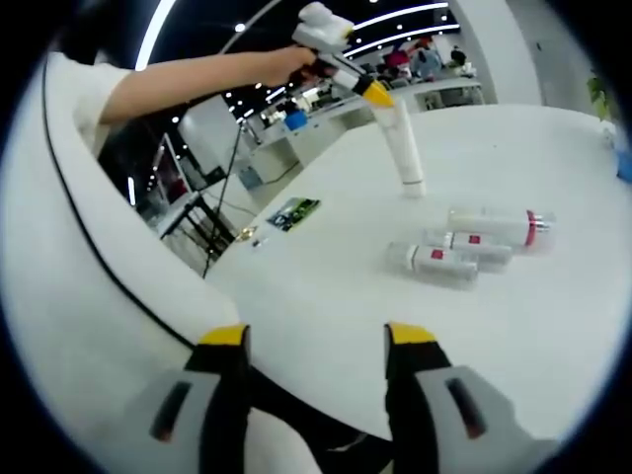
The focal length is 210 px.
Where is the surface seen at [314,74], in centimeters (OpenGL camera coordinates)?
(-0.5, 23.7, -23.8)

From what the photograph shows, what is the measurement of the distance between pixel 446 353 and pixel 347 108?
9.821 feet

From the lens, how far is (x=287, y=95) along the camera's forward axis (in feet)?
16.01

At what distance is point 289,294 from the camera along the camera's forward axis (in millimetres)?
322

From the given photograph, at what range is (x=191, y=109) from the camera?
3388 millimetres

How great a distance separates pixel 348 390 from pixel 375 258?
189mm

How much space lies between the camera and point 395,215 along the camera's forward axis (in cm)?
34.9

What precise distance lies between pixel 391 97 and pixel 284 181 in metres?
3.42

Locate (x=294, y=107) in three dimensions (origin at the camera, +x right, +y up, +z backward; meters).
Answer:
(-0.611, 3.403, -4.731)

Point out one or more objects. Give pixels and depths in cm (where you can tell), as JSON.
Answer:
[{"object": "white tube", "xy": [400, 147], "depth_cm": 30.3}, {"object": "green card", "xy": [293, 214], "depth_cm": 54.6}, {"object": "red band", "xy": [531, 228]}]

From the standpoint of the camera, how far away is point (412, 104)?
176.8cm

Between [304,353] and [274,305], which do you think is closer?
[304,353]

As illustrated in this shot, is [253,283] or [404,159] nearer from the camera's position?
[404,159]

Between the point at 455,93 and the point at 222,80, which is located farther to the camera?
the point at 455,93

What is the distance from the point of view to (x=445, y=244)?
0.710ft

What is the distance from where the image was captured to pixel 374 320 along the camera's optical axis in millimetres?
221

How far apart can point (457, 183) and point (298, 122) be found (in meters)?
3.08

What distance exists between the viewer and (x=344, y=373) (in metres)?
0.18
